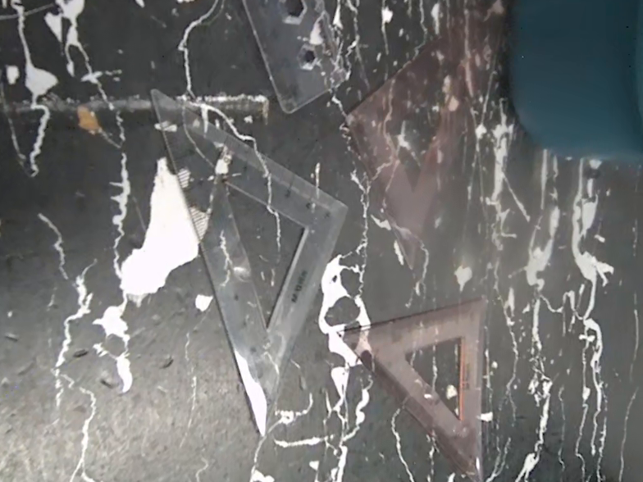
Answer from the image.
Which is nearest the camera out of the point at x=275, y=275 and the point at x=407, y=248?
The point at x=275, y=275.
I'm wondering how far the point at x=597, y=322 is from the point at x=407, y=248. Report lengths in centimetres. Roughly is fine.
16 cm.
From this vantage point, how far off is the point at x=189, y=15, in centimetres? Roughly is fine.
17 cm.
